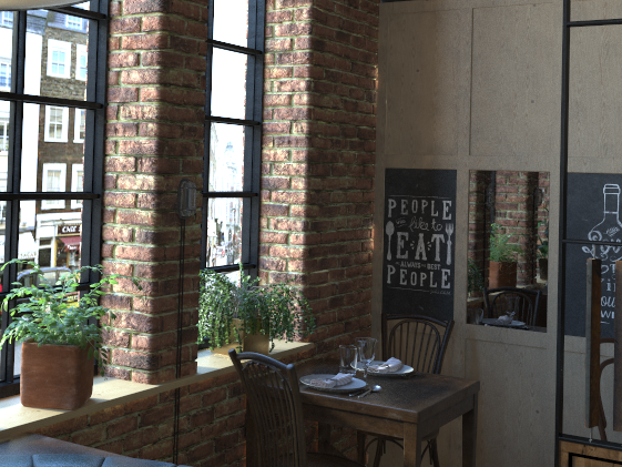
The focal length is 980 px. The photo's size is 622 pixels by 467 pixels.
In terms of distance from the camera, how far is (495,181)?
506 centimetres

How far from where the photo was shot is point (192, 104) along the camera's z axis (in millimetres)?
3705

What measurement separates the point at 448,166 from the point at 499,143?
0.91 feet

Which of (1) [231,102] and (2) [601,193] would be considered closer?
(1) [231,102]

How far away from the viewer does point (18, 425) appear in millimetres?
2912

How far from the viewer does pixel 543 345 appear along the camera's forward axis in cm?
499

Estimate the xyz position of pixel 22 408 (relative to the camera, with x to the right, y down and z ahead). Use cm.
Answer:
(-92, 57, 311)

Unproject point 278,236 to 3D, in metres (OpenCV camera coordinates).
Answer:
(-0.15, 0.02, 4.69)

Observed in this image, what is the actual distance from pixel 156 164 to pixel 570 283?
2.29 meters

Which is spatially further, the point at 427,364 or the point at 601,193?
the point at 427,364

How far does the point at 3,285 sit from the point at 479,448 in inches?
110

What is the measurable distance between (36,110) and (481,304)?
2.64 meters

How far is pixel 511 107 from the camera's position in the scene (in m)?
5.01

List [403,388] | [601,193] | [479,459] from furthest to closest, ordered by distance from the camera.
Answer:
1. [479,459]
2. [601,193]
3. [403,388]

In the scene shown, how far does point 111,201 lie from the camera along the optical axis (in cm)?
362

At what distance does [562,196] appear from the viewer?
10.4ft

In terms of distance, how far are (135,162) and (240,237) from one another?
1.17 metres

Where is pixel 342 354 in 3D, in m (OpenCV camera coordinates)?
(0.13, 0.52, 4.44)

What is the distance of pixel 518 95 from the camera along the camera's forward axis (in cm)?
499

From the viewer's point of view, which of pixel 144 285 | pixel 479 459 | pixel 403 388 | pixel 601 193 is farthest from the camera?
pixel 479 459

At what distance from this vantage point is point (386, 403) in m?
3.96

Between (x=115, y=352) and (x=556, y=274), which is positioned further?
(x=556, y=274)

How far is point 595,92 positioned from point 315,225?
4.75 feet
